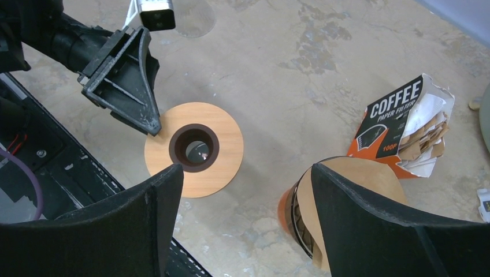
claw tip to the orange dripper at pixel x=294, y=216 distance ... 10.3 centimetres.
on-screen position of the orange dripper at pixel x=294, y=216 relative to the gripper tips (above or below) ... Below.
